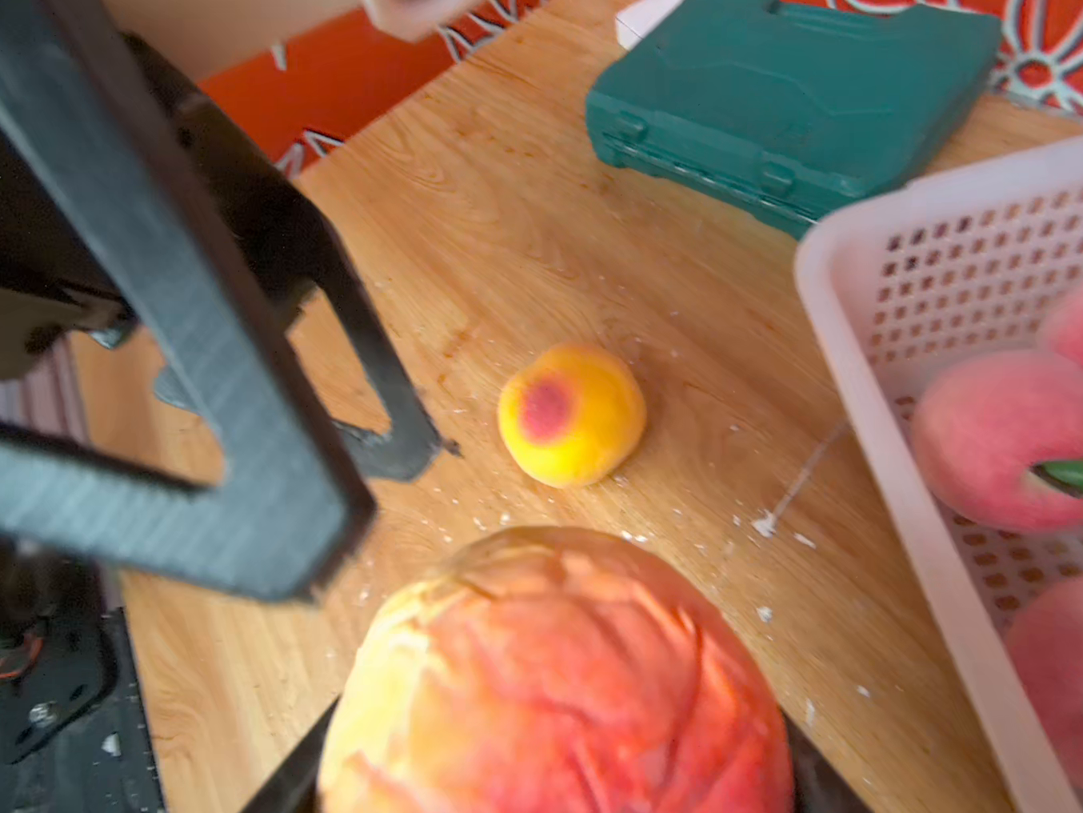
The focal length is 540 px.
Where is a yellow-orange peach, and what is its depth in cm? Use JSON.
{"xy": [554, 734], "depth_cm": 6.2}
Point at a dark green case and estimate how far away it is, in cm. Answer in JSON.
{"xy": [789, 107], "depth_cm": 37.3}
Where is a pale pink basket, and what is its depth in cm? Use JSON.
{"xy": [933, 274], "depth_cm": 26.8}
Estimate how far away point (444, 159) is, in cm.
53.2
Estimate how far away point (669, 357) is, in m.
0.365
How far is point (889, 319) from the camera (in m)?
0.285
